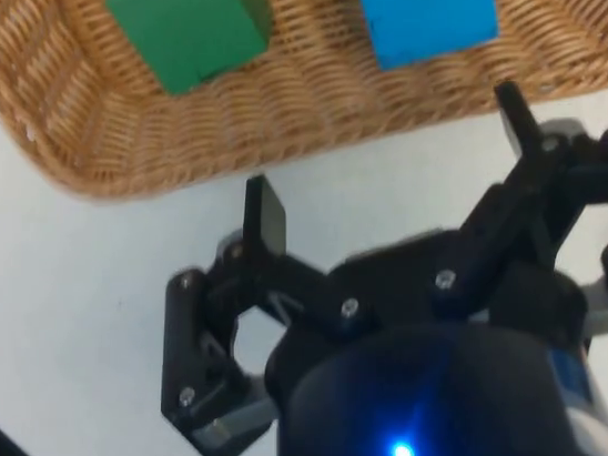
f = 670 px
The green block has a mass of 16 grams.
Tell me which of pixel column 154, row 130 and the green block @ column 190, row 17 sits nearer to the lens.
the green block @ column 190, row 17

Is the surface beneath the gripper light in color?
Yes, the surface beneath the gripper is light in color.

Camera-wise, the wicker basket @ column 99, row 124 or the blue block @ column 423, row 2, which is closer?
the blue block

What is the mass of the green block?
16 grams

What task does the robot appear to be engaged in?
Moving blocks into or out of a basket

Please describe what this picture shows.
A black robotic gripper with open fingers is positioned over a white surface beside a wicker basket that holds a green block and a blue block.

